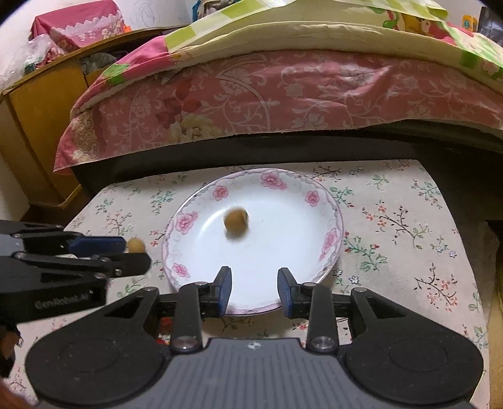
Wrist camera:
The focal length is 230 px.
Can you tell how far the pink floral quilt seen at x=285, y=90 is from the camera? 26.2 centimetres
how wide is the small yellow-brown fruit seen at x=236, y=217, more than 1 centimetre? yes
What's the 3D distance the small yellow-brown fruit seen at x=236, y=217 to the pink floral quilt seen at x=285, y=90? 17.2 centimetres
